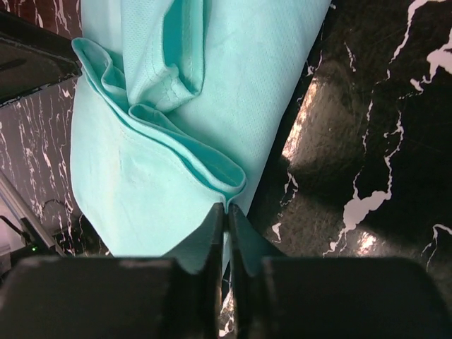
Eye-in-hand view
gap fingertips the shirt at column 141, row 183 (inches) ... 3.8
